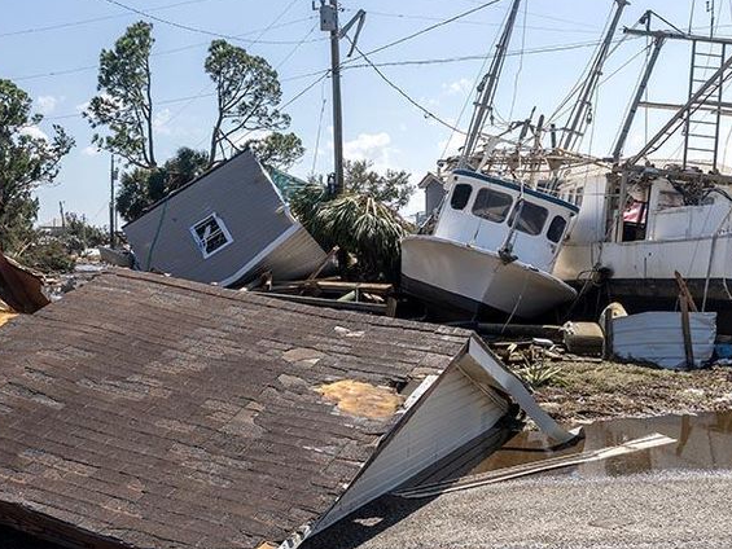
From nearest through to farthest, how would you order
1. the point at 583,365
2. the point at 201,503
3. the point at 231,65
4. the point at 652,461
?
the point at 201,503 → the point at 652,461 → the point at 583,365 → the point at 231,65

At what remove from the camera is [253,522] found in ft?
20.6

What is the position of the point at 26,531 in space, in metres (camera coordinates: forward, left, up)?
(6.51, 2.48, -1.89)

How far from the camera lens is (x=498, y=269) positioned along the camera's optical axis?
20556mm

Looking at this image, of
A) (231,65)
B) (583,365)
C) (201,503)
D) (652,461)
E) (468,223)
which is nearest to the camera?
(201,503)

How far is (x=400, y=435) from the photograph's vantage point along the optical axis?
850 cm

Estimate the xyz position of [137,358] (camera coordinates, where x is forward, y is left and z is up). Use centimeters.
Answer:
(879, 222, -82)

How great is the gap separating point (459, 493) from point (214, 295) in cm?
364

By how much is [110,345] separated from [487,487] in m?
3.92

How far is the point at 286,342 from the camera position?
363 inches

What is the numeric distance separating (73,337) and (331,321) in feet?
8.84

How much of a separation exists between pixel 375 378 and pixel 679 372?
10.3 meters

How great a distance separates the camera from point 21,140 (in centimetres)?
3652

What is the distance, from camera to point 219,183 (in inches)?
889

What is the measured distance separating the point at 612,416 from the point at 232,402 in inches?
286

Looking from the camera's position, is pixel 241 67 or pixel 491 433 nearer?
pixel 491 433

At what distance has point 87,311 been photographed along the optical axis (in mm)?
9797

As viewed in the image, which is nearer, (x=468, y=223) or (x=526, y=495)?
(x=526, y=495)

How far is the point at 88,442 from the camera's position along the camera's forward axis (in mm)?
7263

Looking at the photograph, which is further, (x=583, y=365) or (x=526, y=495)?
(x=583, y=365)

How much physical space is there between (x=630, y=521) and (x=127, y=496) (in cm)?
409

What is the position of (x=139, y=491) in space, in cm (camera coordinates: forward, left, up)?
(661, 166, -159)

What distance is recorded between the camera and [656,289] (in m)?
21.7
